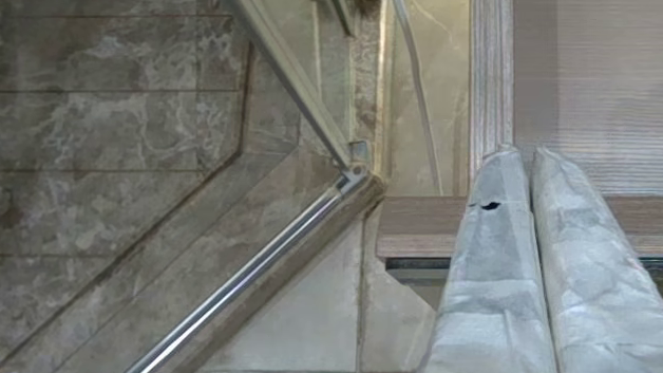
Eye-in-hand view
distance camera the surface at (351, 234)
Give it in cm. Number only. 62.9
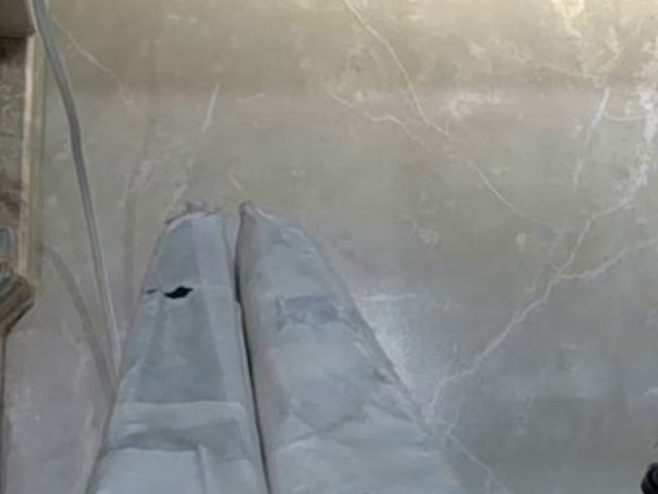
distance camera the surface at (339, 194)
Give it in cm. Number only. 71.8
